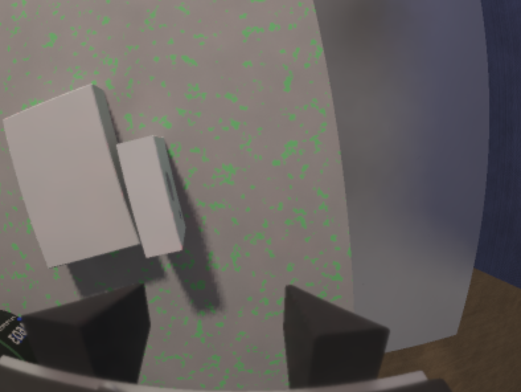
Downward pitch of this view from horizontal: 76 degrees
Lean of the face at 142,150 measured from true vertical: 90 degrees
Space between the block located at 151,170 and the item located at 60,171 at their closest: 0.6 centimeters
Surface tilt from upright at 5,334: 3 degrees
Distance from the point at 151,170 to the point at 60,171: 6.4 centimeters
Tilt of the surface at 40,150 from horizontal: 0 degrees
